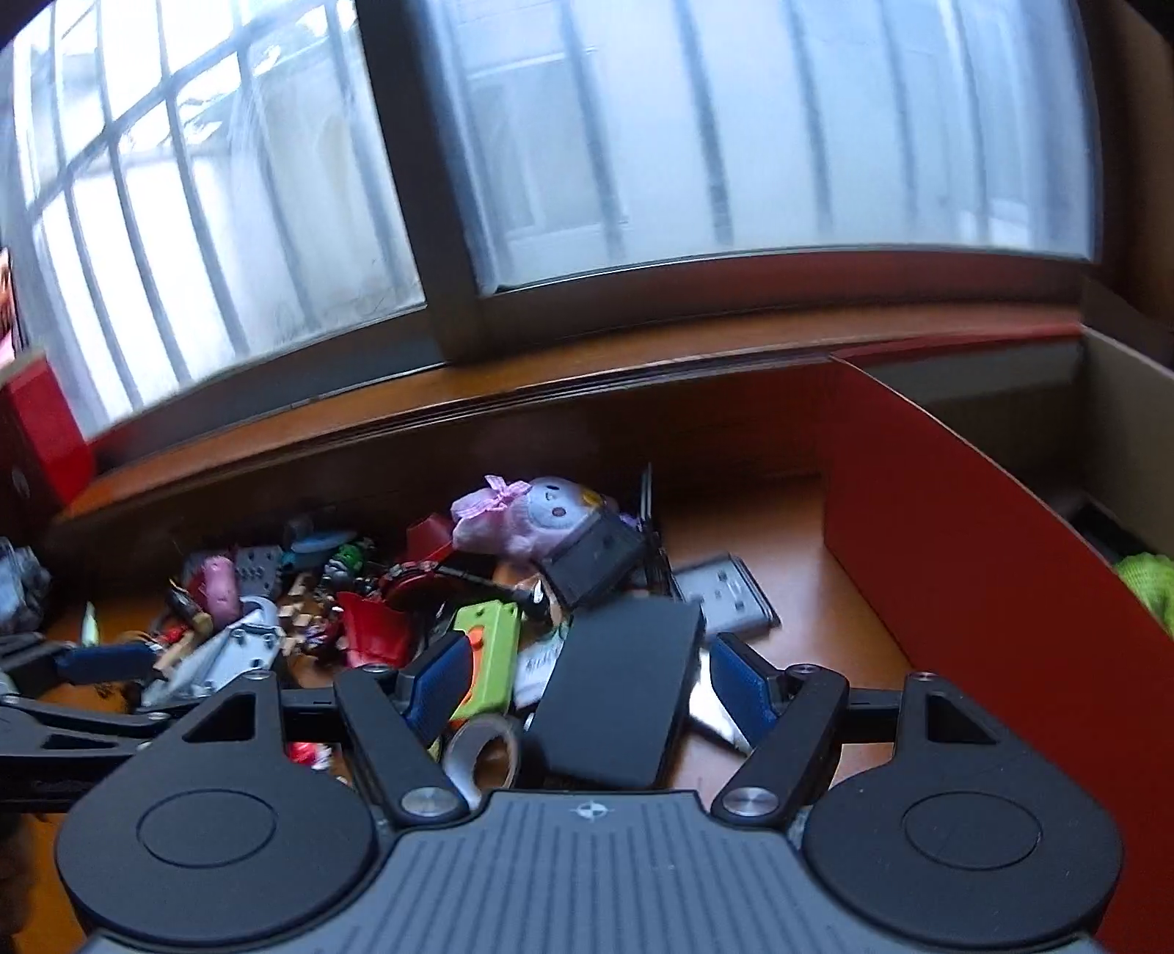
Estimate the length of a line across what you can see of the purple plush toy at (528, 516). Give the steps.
Physical size ≈ 5.1 cm
Endpoints: (527, 562), (529, 482)
Apparent size = √((529 - 527)² + (562 - 482)²) = 80 px
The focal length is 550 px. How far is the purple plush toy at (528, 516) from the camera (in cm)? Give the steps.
Depth = focal length × physical size / apparent size = 550 × 5.1 / 80 = 35.1 cm
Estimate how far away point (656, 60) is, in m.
0.402
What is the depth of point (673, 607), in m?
0.263
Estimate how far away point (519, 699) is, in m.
0.255
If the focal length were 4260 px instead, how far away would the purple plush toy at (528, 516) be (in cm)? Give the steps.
Depth = focal length × physical size / apparent size = 4260 × 5.1 / 80 = 271.6 cm
